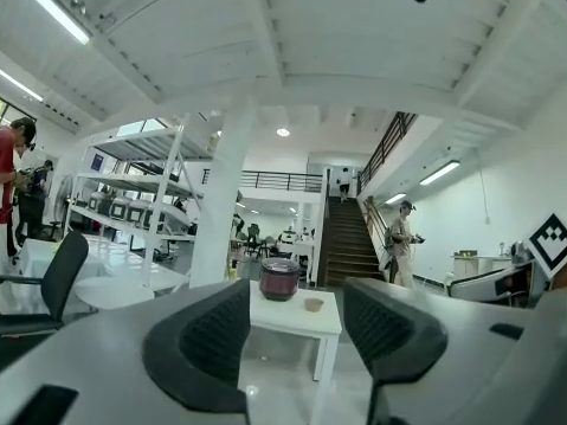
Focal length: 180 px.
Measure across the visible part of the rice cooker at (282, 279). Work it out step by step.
Actual span ≈ 22.1 cm
Edge pixels: (259, 276), (297, 281)
Span in pixels = √((297 − 259)² + (281 − 276)²) = 38 px
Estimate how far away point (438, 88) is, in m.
1.513
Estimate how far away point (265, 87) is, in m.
1.810
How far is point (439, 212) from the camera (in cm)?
335.9
